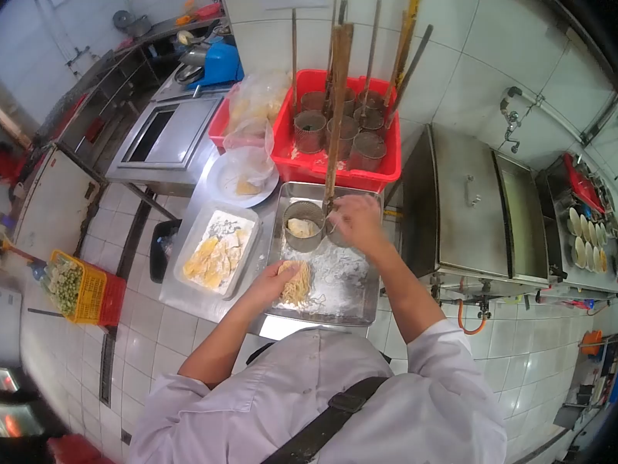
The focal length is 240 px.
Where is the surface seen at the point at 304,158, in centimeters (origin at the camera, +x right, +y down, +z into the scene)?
(-1.3, -23.7, 74.5)

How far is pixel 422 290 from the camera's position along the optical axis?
0.40 meters

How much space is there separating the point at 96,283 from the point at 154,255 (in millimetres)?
623

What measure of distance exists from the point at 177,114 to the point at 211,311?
842 mm

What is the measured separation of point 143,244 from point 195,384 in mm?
1640

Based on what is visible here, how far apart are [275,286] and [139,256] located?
5.279 feet

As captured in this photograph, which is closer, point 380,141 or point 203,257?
point 203,257

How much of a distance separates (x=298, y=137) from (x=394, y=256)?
1.685 ft

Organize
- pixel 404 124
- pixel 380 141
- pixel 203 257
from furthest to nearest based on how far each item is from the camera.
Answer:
pixel 404 124 → pixel 380 141 → pixel 203 257

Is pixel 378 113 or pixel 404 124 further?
pixel 404 124

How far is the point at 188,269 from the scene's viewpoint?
1.861 ft

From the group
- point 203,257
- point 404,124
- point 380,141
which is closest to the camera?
point 203,257

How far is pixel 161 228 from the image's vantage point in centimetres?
112.0

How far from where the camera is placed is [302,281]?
48.6 cm

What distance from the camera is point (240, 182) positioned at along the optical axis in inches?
26.38

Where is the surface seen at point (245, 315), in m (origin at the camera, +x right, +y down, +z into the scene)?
(-0.117, 0.157, 0.416)

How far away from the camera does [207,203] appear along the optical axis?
0.63m

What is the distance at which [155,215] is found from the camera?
5.300 ft

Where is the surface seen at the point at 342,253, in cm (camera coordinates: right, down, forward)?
(9.0, 5.8, 63.3)

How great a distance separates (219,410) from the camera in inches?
7.61

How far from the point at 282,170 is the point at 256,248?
238 mm

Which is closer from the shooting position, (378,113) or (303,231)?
(303,231)

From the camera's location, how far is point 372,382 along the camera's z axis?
256mm
